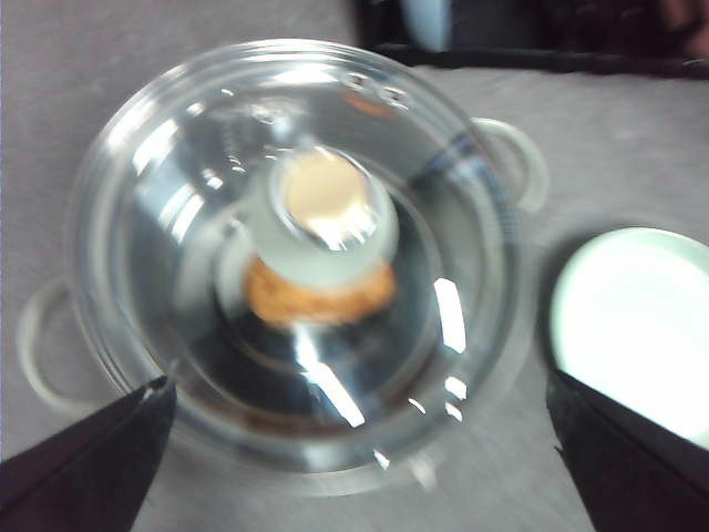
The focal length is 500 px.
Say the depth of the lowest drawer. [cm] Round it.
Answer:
not in the image
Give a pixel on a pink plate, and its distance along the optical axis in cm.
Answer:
not in view
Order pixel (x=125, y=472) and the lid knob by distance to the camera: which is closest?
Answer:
pixel (x=125, y=472)
